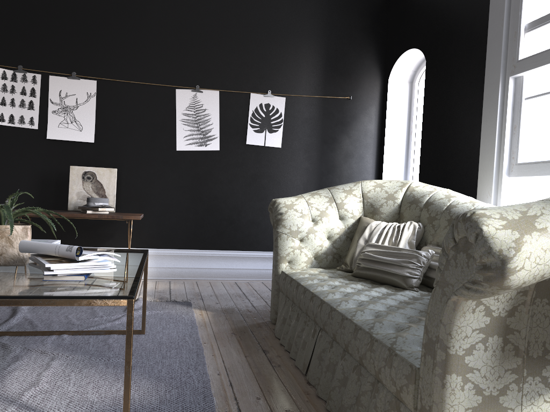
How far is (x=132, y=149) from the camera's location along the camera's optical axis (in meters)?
5.06

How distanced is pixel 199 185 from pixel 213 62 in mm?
1352

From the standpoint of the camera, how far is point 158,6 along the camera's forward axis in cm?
505

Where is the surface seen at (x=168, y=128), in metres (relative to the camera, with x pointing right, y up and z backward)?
(-1.15, 0.94, -5.13)

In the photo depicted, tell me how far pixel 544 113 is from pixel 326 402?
7.87ft

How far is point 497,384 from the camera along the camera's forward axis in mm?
1397

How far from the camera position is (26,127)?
4821 millimetres

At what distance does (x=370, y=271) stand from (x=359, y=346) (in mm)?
1026

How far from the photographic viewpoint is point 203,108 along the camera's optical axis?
5.20 m

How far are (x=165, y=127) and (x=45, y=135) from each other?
120cm

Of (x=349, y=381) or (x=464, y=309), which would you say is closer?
(x=464, y=309)

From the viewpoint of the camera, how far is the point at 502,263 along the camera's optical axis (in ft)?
3.82

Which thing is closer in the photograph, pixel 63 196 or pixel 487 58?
pixel 487 58

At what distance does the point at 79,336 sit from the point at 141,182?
2.37 m

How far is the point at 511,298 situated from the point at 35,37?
5.05m

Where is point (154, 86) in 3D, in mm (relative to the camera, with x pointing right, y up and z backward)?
(-1280, 1376, -5077)

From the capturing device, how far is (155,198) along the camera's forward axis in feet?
16.8

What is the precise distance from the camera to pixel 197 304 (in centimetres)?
407

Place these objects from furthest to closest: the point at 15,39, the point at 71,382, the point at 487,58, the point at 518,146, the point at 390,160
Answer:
the point at 390,160 > the point at 15,39 > the point at 487,58 > the point at 518,146 > the point at 71,382

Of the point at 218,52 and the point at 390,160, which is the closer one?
the point at 218,52

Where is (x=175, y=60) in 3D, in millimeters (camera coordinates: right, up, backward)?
(-1064, 1662, -5112)

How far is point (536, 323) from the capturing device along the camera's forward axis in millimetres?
1403

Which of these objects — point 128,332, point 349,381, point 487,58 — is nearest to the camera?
point 128,332
